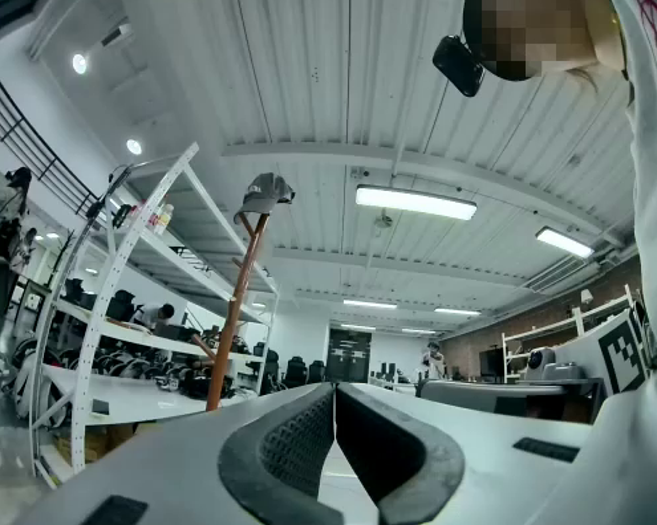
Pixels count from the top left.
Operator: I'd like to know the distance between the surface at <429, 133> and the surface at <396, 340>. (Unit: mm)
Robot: 4944mm.
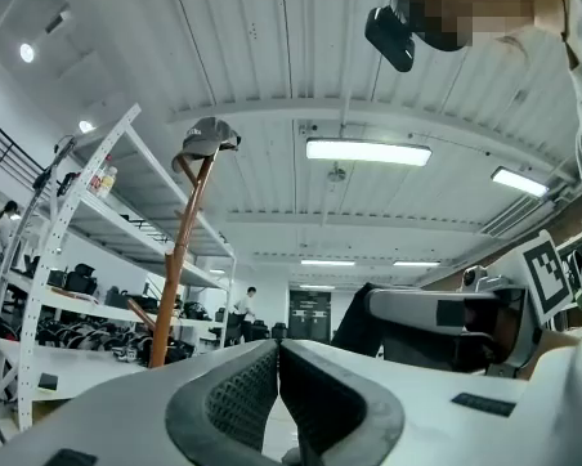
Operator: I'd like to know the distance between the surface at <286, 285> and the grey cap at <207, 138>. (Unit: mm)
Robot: 4709mm.
